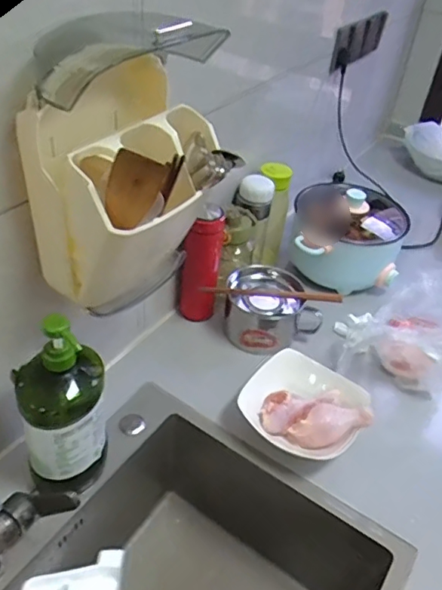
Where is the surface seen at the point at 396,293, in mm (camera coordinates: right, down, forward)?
(332, -4, 1027)

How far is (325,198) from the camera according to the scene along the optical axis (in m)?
1.24

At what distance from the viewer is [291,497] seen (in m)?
0.77

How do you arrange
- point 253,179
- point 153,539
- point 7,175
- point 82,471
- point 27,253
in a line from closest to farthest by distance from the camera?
point 7,175 → point 27,253 → point 82,471 → point 153,539 → point 253,179

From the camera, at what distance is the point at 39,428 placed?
0.62 meters

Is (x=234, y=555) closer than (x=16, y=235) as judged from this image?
No

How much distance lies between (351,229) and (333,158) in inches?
15.11

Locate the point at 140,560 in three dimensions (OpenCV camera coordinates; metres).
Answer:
(-0.126, 0.417, 0.858)

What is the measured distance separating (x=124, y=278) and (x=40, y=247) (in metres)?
0.10

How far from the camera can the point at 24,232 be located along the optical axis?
61.6cm

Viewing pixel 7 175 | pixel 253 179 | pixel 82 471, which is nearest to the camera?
pixel 7 175

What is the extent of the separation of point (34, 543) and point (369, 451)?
50.3cm

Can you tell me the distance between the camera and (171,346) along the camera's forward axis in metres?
0.97

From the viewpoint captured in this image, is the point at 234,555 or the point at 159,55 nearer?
the point at 159,55

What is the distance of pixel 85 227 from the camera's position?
1.903 feet

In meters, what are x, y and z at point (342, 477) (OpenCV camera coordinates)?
(0.183, 0.273, 0.821)

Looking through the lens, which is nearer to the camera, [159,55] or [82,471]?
[159,55]

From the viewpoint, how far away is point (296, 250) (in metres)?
1.08

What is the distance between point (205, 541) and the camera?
89.5 centimetres

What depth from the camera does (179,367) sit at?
0.95m

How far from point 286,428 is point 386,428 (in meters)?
0.19

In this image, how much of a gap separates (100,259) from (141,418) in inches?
12.78

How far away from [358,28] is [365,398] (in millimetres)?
860
